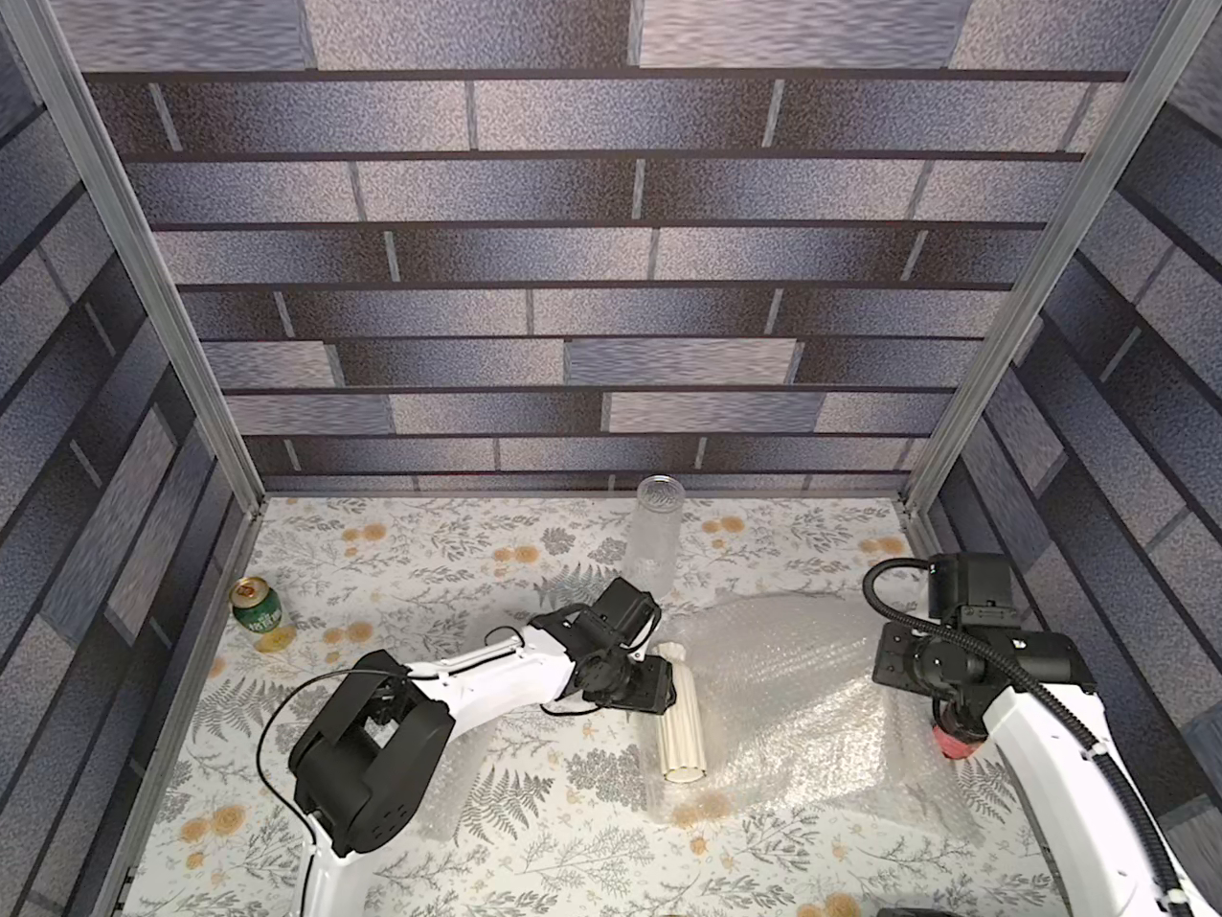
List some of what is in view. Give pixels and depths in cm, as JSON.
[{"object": "green drink can", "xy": [257, 606], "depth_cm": 95.3}]
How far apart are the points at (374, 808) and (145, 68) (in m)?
0.827
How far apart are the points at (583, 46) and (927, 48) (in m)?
0.381
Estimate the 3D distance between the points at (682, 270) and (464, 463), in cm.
48.4
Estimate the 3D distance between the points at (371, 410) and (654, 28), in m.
0.650
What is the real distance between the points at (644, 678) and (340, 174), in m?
0.724
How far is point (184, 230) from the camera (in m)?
0.906
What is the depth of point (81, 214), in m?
0.828
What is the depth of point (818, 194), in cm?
88.9
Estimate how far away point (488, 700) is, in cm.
58.9
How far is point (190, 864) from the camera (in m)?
0.845
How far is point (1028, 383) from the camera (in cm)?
99.8
